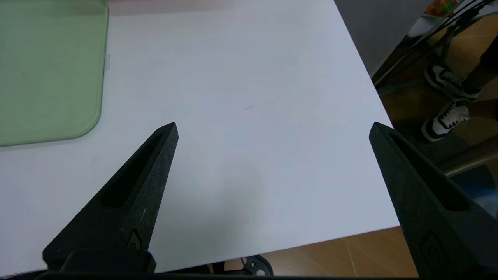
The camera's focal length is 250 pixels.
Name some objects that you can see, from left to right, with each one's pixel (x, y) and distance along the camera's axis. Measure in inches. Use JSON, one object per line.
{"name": "green tray", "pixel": [52, 52], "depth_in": 14.2}
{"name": "black and white sneaker", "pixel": [434, 129], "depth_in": 45.5}
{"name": "black and white sneaker", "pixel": [445, 81], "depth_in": 50.5}

